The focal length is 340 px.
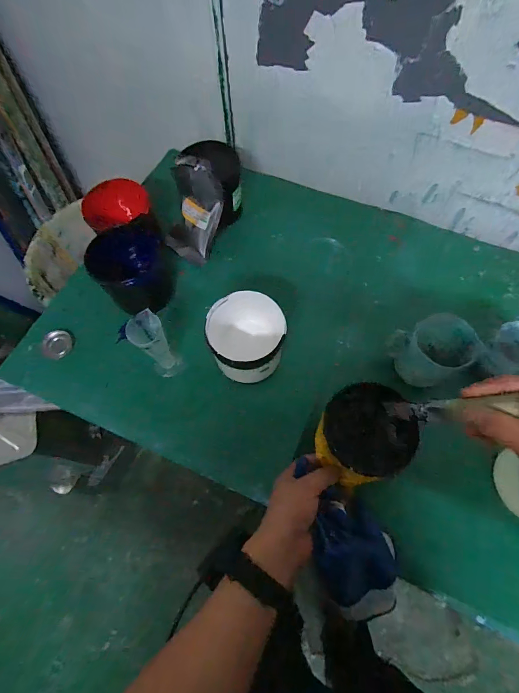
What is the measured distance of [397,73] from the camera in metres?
0.573

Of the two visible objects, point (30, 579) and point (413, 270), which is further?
point (30, 579)

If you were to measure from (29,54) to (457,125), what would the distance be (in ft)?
4.087

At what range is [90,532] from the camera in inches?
44.73

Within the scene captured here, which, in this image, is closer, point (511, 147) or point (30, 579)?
point (511, 147)

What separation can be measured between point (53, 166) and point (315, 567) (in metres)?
1.448

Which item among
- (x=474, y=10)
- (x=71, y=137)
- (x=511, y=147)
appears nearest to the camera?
(x=474, y=10)

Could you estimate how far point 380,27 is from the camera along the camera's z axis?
534 millimetres

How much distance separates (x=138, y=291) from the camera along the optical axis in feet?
2.080

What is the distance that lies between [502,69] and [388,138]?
0.682 feet

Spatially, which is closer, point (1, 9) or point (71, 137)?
point (1, 9)

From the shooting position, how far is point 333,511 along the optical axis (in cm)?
43.6

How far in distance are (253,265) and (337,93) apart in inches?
14.47

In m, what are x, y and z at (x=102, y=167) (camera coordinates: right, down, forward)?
(-0.660, -0.749, 1.418)

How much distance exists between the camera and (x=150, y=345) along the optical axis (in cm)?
52.3

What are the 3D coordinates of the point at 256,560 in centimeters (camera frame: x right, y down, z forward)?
(-0.4, 24.8, 39.3)

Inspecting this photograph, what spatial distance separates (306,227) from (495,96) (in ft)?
1.200

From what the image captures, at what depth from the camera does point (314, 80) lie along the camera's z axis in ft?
2.153

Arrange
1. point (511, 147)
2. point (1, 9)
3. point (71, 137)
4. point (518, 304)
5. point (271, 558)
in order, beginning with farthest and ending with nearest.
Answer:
point (71, 137) → point (1, 9) → point (518, 304) → point (511, 147) → point (271, 558)

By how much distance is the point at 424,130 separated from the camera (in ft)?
2.059

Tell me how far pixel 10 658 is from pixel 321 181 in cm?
157.2

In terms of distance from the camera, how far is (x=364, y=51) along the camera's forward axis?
57.1 centimetres

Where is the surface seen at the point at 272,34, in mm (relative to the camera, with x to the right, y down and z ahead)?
(24, -572, 619)
